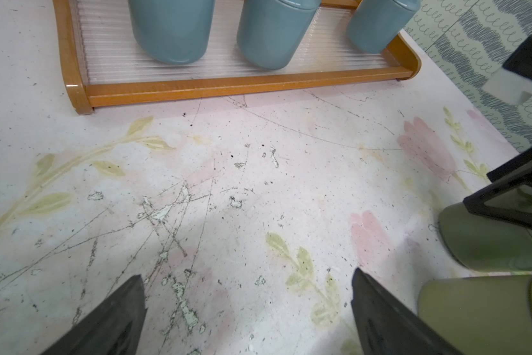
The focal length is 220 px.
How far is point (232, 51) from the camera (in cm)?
27.4
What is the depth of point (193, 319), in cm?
15.3
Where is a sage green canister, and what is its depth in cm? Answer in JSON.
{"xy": [169, 4], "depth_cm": 17.2}
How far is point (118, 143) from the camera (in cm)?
19.0
